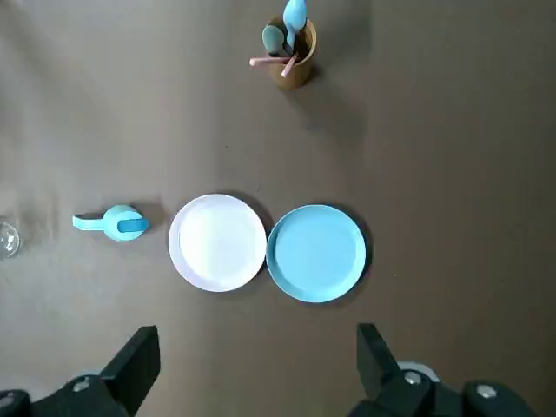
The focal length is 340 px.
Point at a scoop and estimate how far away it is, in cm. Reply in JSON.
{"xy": [117, 222], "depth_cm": 57.8}
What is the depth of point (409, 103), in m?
0.61
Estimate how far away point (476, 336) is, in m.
0.64
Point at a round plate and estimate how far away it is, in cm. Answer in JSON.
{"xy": [315, 253], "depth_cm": 63.5}
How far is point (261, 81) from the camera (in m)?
0.61
